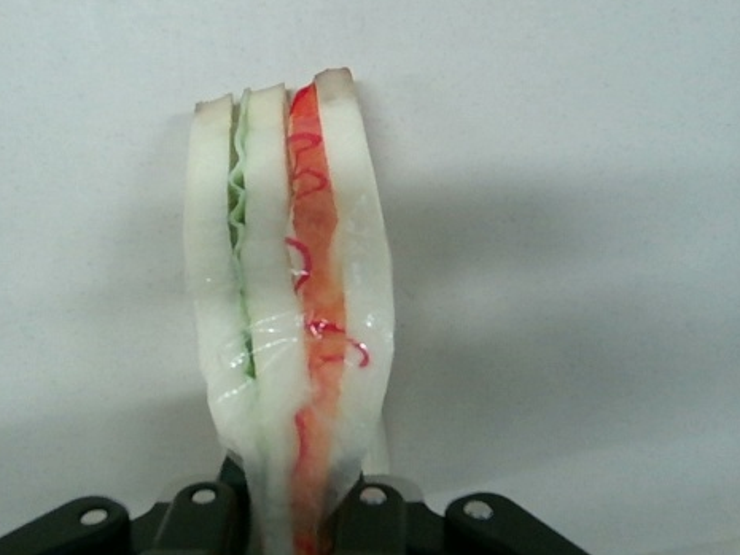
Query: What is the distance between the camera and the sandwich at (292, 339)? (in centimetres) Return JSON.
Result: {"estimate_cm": 12.9}
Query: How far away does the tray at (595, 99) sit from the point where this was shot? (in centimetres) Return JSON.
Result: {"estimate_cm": 20.3}
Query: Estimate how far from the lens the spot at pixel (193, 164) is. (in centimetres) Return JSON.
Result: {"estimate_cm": 14.9}
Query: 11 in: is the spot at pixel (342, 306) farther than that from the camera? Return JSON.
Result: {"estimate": false}
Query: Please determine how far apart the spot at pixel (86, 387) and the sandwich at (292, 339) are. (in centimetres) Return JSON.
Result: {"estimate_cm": 11.5}
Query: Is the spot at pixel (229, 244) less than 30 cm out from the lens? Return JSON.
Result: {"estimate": true}
